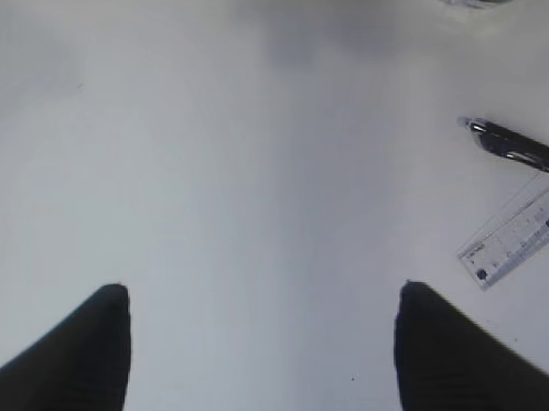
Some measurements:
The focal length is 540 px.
side shift to align with the pen @ <499, 141>: Right 13.8 centimetres
side shift to align with the ruler @ <490, 257>: Right 13.8 centimetres
the ruler @ <490, 257> depth along approach from the fingertips: 18.8 centimetres
the pen @ <499, 141> approach-axis distance ahead of gripper: 20.1 centimetres
